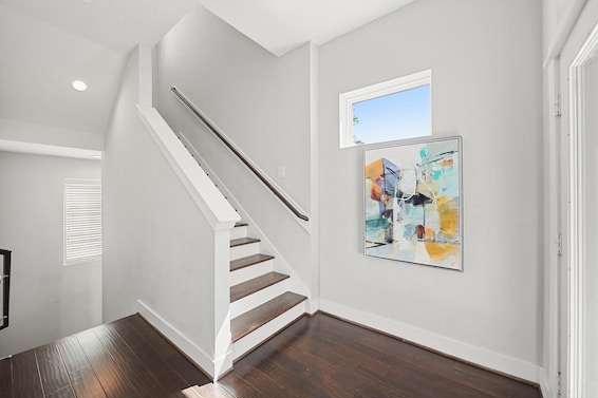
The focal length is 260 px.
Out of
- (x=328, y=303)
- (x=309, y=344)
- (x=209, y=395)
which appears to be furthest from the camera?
(x=328, y=303)

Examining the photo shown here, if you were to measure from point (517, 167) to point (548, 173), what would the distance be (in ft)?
0.79

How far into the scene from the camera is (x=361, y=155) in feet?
7.71

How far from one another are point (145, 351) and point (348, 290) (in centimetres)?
174

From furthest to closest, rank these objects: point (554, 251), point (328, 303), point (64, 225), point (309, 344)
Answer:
1. point (64, 225)
2. point (328, 303)
3. point (309, 344)
4. point (554, 251)

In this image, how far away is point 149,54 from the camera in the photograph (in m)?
2.76

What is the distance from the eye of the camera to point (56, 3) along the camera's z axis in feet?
6.81

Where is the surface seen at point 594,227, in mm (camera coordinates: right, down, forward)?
(1217, 116, 1036)

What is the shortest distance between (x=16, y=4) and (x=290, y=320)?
11.6 ft

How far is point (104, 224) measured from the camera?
3.50 m

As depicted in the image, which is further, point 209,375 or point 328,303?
point 328,303

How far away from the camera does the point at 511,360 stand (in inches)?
67.3

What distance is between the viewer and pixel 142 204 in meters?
2.56

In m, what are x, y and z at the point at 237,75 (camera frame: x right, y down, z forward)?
(-0.80, -1.61, 3.28)

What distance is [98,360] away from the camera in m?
1.90

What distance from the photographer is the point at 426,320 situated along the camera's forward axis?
2.05 metres

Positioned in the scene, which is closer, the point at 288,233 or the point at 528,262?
the point at 528,262

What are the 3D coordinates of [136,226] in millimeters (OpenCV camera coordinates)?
(-1656, 277, 2663)

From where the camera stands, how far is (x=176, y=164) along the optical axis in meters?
2.02

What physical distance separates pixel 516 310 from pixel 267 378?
1700 millimetres

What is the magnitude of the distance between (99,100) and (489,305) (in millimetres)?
4413

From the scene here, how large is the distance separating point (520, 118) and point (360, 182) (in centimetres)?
120

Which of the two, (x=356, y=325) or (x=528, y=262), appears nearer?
(x=528, y=262)
